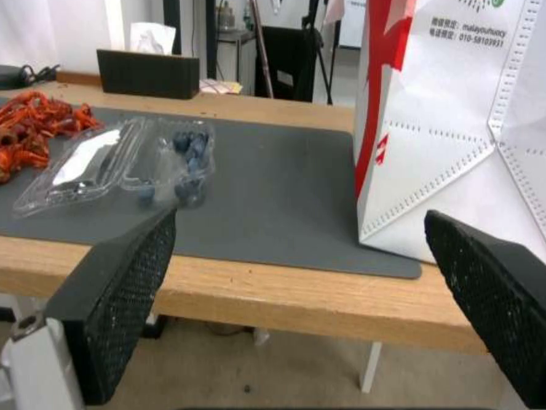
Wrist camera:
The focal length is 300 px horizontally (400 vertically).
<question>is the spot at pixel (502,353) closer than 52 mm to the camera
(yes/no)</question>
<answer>no</answer>
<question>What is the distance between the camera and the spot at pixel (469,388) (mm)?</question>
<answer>1173 mm</answer>
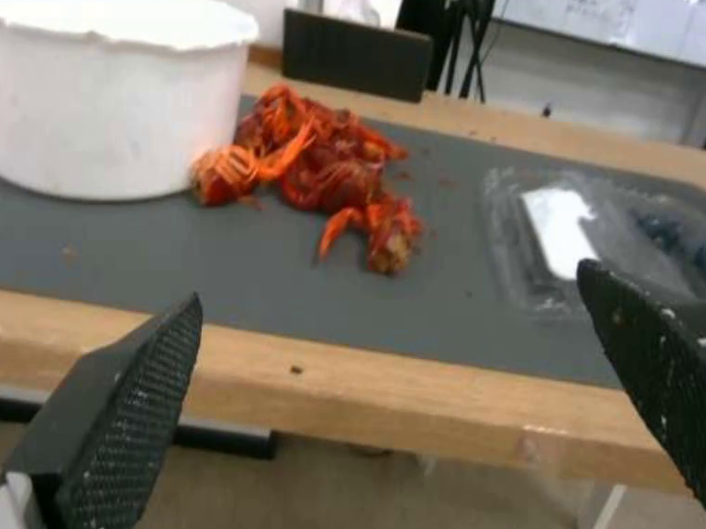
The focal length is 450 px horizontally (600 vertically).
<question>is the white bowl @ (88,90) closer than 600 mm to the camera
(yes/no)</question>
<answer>yes</answer>
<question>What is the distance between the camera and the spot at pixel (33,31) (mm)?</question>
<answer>246 mm</answer>
